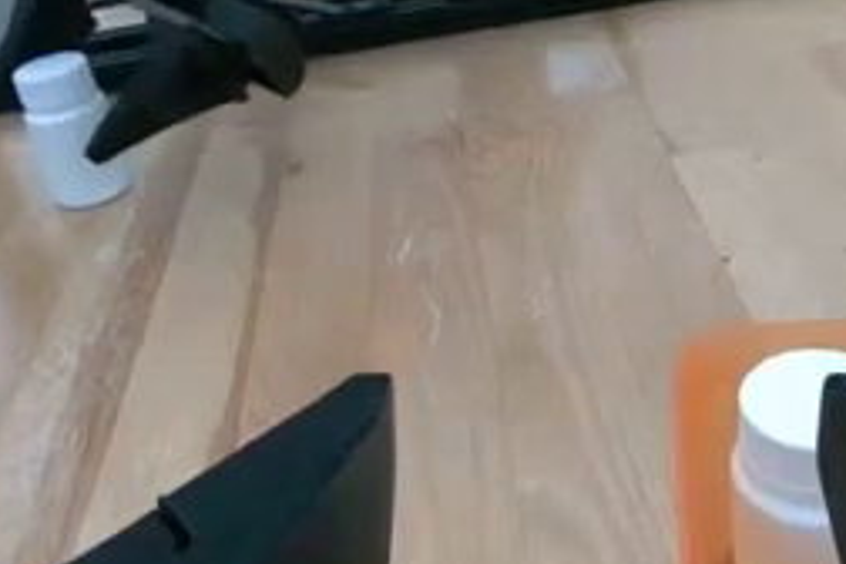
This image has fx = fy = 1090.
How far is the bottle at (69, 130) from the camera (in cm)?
52.1
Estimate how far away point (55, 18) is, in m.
0.555
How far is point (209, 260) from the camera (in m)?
0.481
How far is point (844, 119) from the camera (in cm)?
51.1
